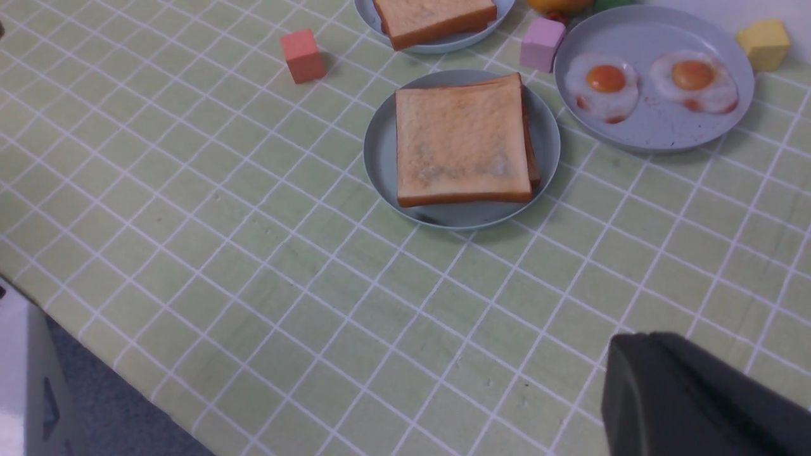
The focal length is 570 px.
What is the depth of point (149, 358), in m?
0.500
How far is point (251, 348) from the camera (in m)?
0.496
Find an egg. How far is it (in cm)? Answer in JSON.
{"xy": [691, 80], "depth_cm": 58.0}
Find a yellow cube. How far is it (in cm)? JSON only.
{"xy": [764, 42], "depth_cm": 56.2}
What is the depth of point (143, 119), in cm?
63.5
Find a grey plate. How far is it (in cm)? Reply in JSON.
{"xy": [635, 32], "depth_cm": 62.4}
